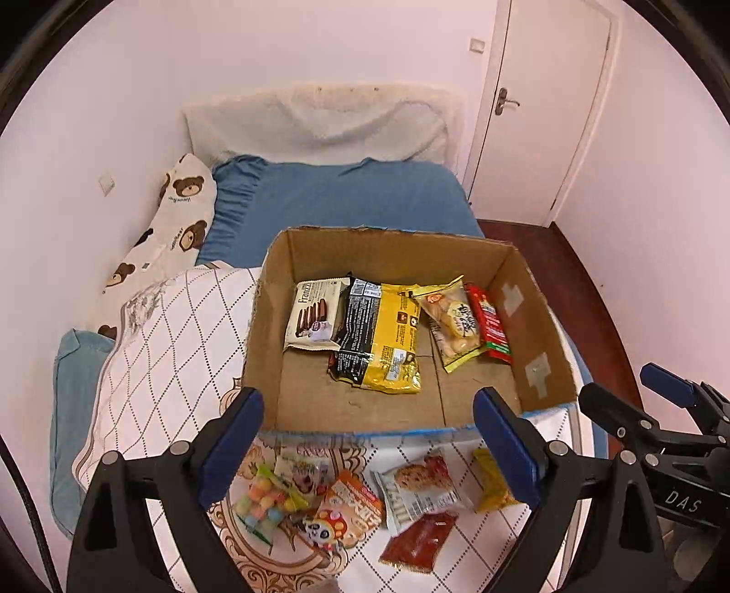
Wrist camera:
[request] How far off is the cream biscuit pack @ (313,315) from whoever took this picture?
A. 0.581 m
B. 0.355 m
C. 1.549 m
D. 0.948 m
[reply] B
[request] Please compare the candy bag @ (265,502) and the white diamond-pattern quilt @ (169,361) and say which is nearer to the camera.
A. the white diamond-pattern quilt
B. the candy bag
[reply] B
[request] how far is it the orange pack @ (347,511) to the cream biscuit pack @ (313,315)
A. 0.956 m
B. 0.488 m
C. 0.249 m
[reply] C
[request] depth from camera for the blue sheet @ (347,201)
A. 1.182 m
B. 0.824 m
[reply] A
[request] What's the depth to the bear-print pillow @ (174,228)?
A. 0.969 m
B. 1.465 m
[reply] A
